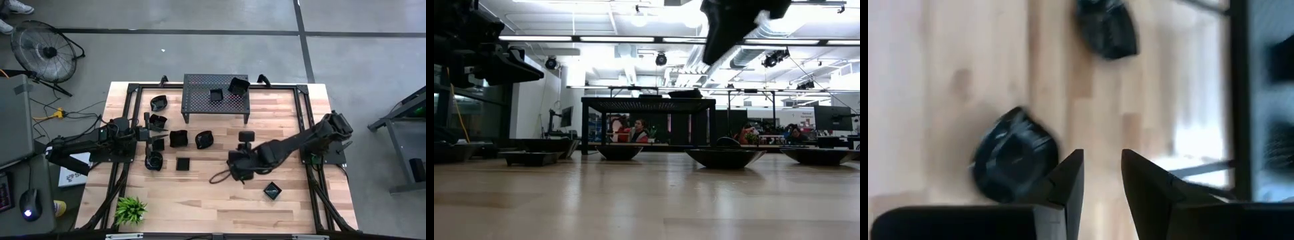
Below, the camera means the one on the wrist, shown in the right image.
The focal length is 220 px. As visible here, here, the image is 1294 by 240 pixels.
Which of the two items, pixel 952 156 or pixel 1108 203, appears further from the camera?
pixel 1108 203

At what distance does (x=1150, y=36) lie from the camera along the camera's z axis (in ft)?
1.090

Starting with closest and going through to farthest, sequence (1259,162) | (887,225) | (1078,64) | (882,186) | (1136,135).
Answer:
1. (887,225)
2. (882,186)
3. (1259,162)
4. (1078,64)
5. (1136,135)

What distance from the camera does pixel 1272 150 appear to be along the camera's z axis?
8.50 inches

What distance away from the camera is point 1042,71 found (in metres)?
0.248

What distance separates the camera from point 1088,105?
277 mm

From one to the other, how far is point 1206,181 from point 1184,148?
0.083 metres

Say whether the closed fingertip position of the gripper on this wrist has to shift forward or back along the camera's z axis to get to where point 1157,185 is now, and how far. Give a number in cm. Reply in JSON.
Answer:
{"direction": "back", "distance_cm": 4.2}

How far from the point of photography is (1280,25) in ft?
0.751

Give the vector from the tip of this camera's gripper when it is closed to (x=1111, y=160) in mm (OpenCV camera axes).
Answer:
(26, 37, 181)

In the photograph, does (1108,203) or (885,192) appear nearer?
(885,192)

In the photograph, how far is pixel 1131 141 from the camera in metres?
0.307

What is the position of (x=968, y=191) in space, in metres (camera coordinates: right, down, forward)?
(-0.114, 0.070, 0.210)

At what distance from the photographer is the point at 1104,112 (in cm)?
28.7

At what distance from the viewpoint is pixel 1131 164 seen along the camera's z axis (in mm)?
88

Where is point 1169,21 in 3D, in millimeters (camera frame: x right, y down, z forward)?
(139, -161, 352)

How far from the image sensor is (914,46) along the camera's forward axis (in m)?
0.192

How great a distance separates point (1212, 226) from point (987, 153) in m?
0.193

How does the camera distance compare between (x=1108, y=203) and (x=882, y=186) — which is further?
(x=1108, y=203)

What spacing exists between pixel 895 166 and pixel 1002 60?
13.6 cm

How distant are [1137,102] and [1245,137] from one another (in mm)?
138

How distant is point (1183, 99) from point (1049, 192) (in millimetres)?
354

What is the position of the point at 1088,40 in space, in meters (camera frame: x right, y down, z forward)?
(0.006, -0.094, 0.256)

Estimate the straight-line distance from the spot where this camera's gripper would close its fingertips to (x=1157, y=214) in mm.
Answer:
46

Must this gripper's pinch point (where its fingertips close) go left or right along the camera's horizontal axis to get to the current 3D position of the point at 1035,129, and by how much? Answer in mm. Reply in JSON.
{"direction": "left", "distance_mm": 61}

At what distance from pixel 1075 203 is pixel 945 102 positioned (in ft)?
0.610

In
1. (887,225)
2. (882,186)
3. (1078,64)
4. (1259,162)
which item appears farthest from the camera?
(1078,64)
